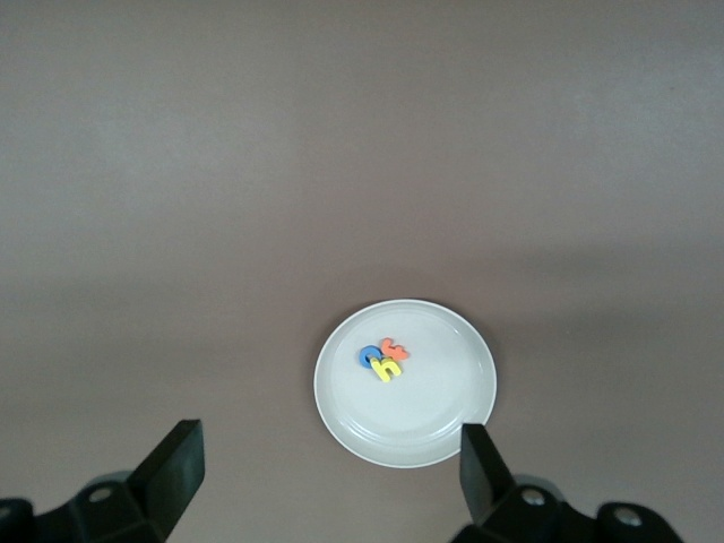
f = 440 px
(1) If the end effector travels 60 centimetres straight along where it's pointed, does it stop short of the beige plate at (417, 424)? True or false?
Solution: False.
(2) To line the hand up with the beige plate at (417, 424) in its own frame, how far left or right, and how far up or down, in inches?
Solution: Right by 3.0 inches / down by 6.1 inches.
